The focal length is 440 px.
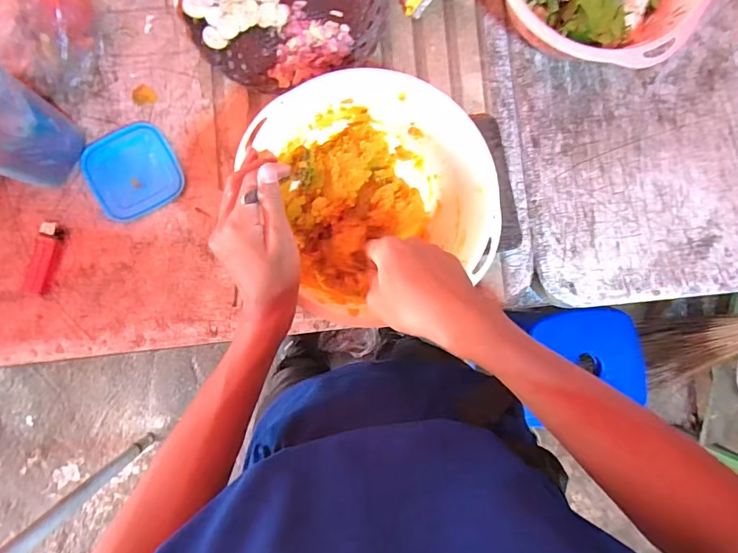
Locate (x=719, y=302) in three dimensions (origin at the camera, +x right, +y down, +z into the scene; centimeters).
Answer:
(110.5, 8.2, 139.2)

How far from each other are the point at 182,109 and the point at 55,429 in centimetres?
121.1

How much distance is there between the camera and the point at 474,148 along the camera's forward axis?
445mm

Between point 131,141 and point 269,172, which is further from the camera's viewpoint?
point 131,141

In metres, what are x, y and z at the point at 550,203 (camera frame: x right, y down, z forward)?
(0.230, -0.092, 0.560)

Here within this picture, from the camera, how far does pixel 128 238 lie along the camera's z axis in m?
0.517

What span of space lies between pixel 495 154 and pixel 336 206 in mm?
213

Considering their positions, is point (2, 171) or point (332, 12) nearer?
point (2, 171)

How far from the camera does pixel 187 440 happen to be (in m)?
0.329

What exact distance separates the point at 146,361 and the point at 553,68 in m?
1.277

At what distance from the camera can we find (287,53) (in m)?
0.533

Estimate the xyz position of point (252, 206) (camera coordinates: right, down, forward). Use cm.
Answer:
(-9.6, -5.8, 36.4)

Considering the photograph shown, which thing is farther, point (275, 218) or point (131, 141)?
point (131, 141)

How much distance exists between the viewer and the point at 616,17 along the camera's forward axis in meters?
0.520

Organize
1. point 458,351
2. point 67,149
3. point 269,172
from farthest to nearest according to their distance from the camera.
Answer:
point 67,149 → point 269,172 → point 458,351

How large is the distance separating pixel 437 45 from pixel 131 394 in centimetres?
127.3

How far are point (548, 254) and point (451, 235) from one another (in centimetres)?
15.0

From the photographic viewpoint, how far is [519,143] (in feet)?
1.859

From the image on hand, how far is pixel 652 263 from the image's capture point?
0.564 m

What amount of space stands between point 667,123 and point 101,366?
4.780 feet

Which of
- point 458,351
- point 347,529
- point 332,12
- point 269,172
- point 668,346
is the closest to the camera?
point 347,529

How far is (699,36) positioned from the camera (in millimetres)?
577

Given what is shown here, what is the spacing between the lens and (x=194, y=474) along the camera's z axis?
320 millimetres
